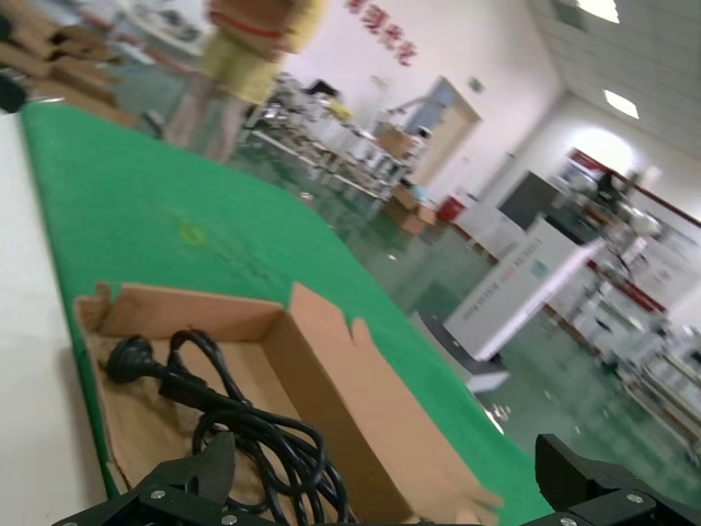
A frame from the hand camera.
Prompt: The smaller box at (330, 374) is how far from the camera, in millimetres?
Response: 426 millimetres.

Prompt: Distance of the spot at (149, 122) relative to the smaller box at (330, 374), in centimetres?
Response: 340.5 centimetres.

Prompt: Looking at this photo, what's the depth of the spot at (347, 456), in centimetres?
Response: 38.4 centimetres.

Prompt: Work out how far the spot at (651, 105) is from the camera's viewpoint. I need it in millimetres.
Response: 5338 millimetres.

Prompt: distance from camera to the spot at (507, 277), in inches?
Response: 91.4 inches.

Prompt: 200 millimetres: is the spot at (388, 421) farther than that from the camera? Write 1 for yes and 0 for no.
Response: 1

